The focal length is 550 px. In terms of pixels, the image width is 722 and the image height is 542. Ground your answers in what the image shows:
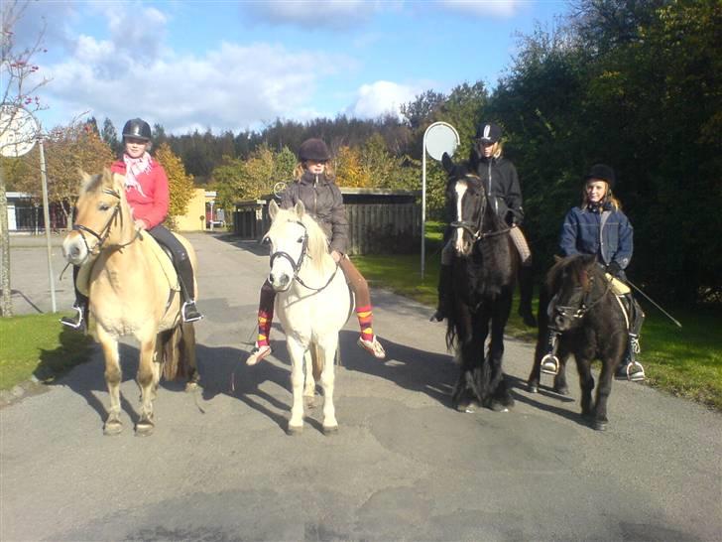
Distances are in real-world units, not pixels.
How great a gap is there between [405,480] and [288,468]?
3.17ft

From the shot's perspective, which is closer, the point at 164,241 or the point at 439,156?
the point at 164,241

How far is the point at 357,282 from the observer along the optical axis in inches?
229

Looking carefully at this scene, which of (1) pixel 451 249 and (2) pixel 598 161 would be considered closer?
(1) pixel 451 249

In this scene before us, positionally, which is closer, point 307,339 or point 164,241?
point 307,339

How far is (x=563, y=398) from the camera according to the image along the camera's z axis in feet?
20.2

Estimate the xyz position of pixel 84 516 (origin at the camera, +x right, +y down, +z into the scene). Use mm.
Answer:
(-1898, 1687, 3756)

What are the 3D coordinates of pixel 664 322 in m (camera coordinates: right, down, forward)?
(5.58, 0.94, 10.04)

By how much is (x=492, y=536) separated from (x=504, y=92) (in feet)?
52.4

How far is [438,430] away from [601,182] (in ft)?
10.1

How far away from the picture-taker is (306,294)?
4.94 meters

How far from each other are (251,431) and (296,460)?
0.82m

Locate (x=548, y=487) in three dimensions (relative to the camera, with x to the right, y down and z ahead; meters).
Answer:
(1.43, 1.64, 4.15)

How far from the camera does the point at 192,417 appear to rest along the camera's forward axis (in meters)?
5.65

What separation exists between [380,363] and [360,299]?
2062 millimetres

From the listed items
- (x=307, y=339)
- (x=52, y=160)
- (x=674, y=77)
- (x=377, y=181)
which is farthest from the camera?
(x=377, y=181)

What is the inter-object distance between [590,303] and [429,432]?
1930 millimetres

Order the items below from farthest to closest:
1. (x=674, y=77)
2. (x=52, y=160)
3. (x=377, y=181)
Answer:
(x=377, y=181) > (x=52, y=160) > (x=674, y=77)

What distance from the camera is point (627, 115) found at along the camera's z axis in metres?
11.9

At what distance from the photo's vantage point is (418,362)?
7629 mm

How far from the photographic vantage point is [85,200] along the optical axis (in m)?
4.64

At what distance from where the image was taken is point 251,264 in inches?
821

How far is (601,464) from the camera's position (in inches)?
178
